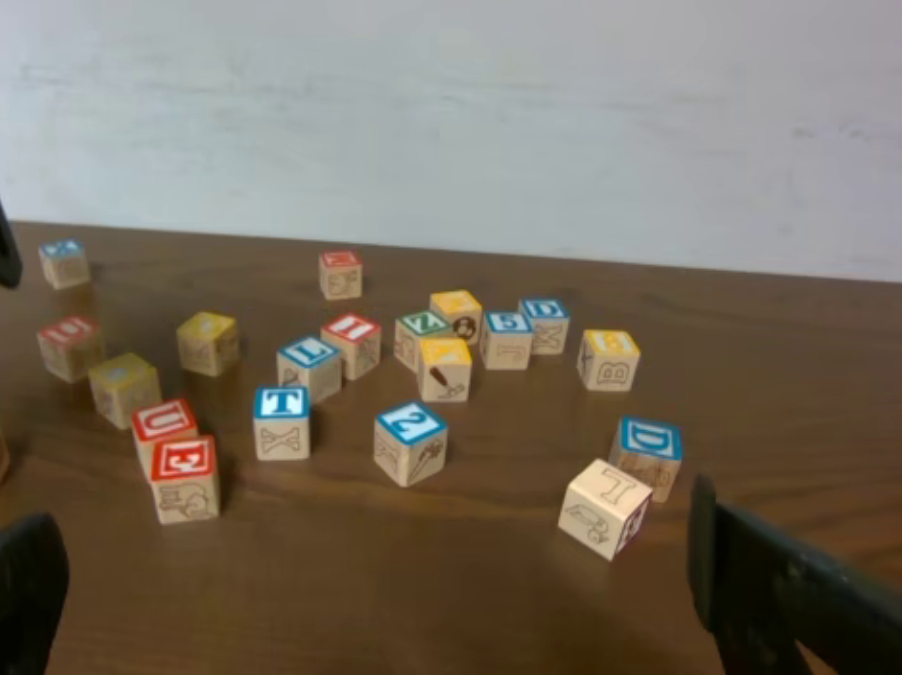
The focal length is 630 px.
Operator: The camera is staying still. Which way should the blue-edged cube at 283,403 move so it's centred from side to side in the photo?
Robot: right
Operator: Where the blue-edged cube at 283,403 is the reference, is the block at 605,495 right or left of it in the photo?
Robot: right
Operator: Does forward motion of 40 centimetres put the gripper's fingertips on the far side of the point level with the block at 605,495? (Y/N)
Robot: Y.
